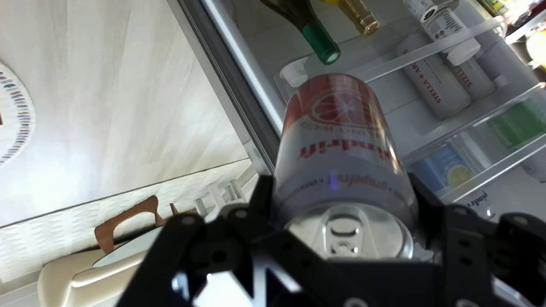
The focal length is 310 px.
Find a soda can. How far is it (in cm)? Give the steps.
Pixel: (343, 140)
Edge pixels: (277, 160), (406, 174)
Span in the image = √((406 − 277)² + (174 − 160)²) = 130 px
Real span ≈ 5.9 cm
Depth = focal length × real span / span in the image = 310 × 5.9 / 130 = 14.1 cm
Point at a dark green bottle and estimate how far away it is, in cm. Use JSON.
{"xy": [321, 42], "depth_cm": 40.9}
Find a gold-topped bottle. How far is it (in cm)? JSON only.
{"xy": [363, 19], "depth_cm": 43.5}
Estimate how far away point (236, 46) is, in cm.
46.5
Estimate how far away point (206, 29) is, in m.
0.512
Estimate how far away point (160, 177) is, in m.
2.884
